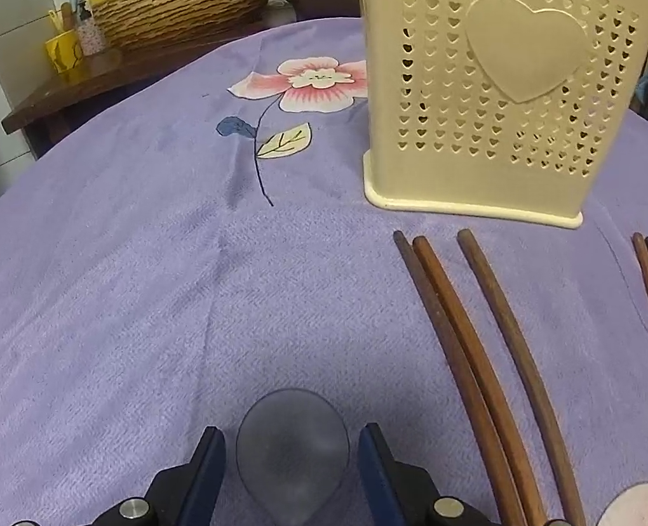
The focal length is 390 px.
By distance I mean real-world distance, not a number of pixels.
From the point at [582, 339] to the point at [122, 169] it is 11.8 inches.
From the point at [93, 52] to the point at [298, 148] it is 35.8 inches.
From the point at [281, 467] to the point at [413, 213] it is 5.5 inches.
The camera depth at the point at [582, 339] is 5.7 inches.
